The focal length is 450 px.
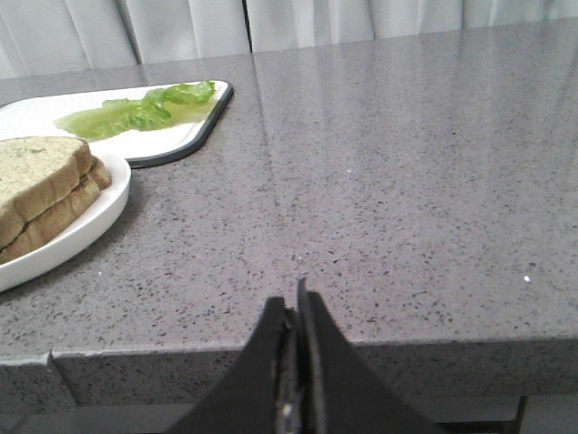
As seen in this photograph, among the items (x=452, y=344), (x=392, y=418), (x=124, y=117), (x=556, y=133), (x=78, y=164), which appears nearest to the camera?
(x=392, y=418)

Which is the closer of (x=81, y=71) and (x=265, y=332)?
(x=265, y=332)

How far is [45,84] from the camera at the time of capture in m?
0.722

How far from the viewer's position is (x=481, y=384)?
19.9 centimetres

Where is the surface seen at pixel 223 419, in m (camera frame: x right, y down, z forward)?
(-0.009, 0.029, 0.065)

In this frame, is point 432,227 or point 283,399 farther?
point 432,227

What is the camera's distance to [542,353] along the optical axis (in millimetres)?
191

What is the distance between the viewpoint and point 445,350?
0.634ft

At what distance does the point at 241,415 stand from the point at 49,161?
0.978 ft

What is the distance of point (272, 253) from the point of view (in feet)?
0.848

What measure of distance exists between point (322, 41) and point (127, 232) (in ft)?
1.857

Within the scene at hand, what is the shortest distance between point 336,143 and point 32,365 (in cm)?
27.1

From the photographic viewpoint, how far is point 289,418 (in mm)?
93

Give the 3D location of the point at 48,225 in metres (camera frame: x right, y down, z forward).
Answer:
(-0.152, 0.005, 0.285)

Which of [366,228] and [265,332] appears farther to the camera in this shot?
[366,228]

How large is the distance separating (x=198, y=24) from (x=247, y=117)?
354 mm

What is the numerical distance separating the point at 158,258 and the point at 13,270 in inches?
2.93

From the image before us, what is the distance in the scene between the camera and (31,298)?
248 mm

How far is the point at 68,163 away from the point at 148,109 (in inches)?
6.51

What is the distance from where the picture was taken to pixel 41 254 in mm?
249

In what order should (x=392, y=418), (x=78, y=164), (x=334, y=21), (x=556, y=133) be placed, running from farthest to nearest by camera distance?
(x=334, y=21) → (x=556, y=133) → (x=78, y=164) → (x=392, y=418)

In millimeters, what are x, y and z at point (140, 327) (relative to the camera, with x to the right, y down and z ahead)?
(-72, 53, 220)

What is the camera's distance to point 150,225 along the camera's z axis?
301 millimetres
